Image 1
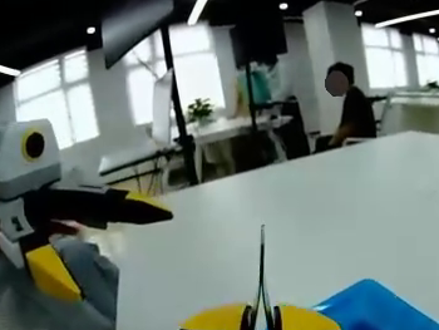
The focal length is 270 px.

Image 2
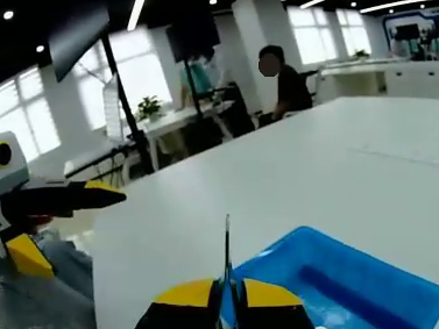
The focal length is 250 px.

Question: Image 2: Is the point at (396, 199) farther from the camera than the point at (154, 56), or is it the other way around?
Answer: The point at (154, 56)

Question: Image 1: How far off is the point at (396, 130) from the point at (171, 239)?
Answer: Roughly 2.566 meters

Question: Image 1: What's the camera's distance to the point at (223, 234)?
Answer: Roughly 0.456 meters

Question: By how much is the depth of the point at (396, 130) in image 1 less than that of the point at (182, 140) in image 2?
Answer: 0.764 meters

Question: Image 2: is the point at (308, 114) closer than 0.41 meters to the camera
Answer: No

